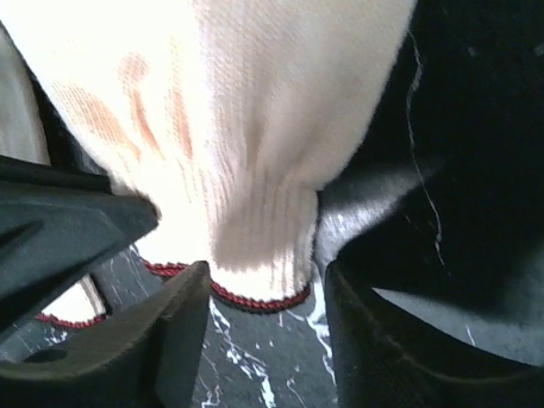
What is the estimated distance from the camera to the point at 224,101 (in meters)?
0.116

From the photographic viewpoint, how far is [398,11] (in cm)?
10.0

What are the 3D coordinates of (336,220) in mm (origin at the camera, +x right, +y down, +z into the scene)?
(19, 5, 141)

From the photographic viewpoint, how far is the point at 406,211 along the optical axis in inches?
5.02

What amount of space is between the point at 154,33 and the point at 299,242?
6.9cm

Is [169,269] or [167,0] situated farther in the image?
[169,269]

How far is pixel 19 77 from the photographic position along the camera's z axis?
171 mm

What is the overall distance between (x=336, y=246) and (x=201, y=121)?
0.187 feet

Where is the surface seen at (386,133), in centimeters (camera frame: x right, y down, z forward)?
(2.9, -1.8, 12.0)

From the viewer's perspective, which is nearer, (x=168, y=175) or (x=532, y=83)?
(x=532, y=83)

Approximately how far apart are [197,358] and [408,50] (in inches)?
3.69

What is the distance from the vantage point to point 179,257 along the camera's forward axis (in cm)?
16.8

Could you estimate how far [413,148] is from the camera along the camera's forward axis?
0.118 m

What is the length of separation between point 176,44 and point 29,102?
91mm

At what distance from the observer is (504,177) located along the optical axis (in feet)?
0.362

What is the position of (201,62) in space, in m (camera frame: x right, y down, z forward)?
(-0.017, -0.034, 0.113)

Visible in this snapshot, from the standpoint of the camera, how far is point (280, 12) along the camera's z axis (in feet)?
0.338

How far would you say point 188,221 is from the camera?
0.148 metres

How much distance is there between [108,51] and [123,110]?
0.055ft

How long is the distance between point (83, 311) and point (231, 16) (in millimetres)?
179

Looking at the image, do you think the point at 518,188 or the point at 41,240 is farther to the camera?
the point at 41,240

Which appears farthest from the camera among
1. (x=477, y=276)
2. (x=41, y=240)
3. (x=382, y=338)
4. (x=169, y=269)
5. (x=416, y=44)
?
(x=169, y=269)

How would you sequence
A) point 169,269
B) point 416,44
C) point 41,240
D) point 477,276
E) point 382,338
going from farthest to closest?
point 169,269 → point 41,240 → point 477,276 → point 416,44 → point 382,338
